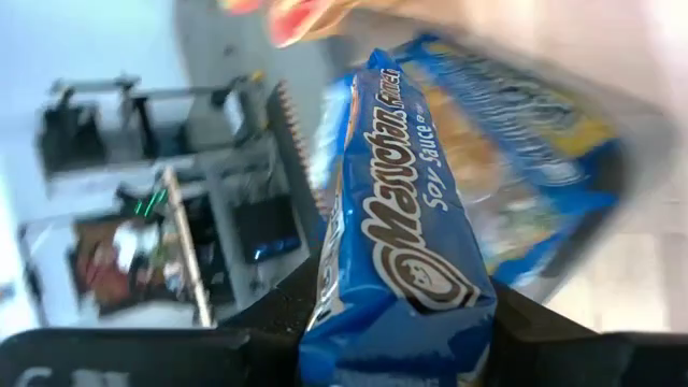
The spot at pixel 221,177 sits 109.5 in from the camera.
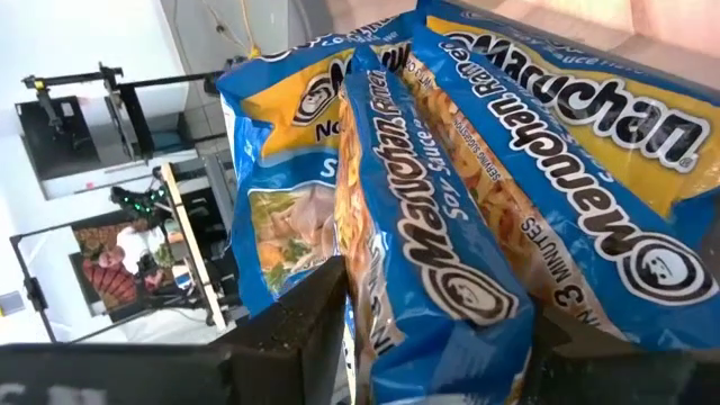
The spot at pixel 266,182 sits 5.7 in from the camera.
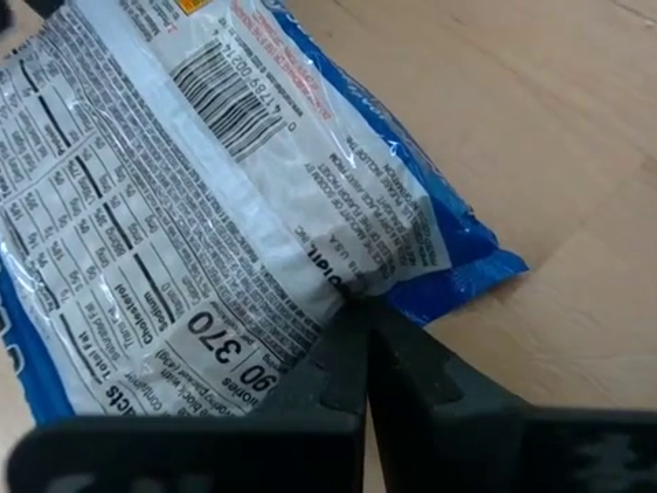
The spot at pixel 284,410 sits 2.3 in from the camera.
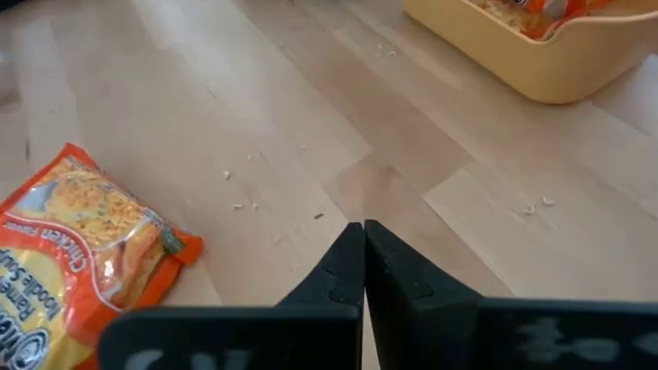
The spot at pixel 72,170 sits 9.3 in from the camera.
